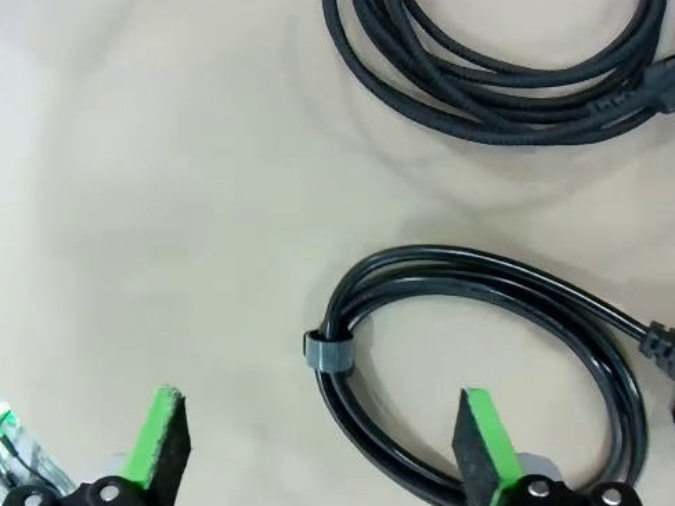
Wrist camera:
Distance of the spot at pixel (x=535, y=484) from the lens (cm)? 9.4 centimetres from the camera.
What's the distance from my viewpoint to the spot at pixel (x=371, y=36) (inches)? It's 6.8 inches away.
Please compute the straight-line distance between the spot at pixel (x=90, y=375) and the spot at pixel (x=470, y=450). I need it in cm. Straight line: 25.3 centimetres.
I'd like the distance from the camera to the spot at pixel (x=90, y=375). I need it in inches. Its depth is about 11.2 inches.
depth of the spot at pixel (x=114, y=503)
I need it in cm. Estimated at 8.3 centimetres.
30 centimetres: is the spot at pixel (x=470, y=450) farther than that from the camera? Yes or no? no
